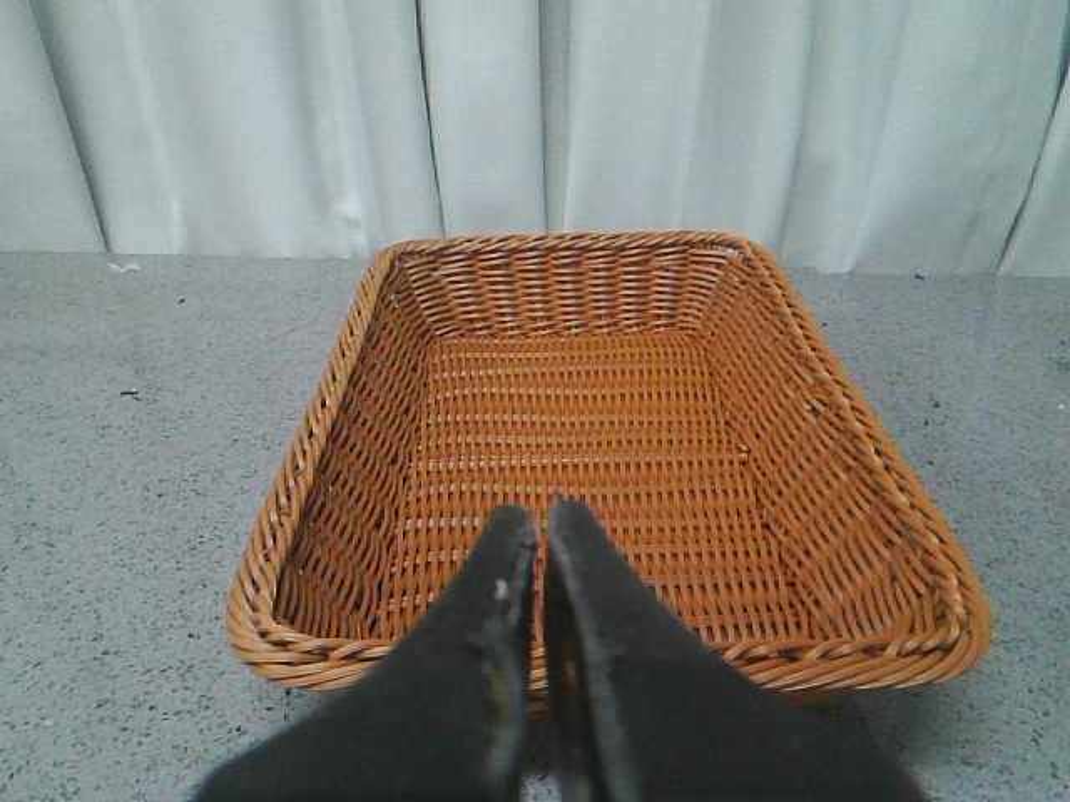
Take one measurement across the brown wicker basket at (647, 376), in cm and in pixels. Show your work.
Physical size: about 24.2 cm
Edge pixels: (288, 455), (908, 468)
Size in the image = sqrt((908 - 288)^2 + (468 - 455)^2) = 620 px
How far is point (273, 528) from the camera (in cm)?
29.3
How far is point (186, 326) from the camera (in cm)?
57.1
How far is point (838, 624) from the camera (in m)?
0.309
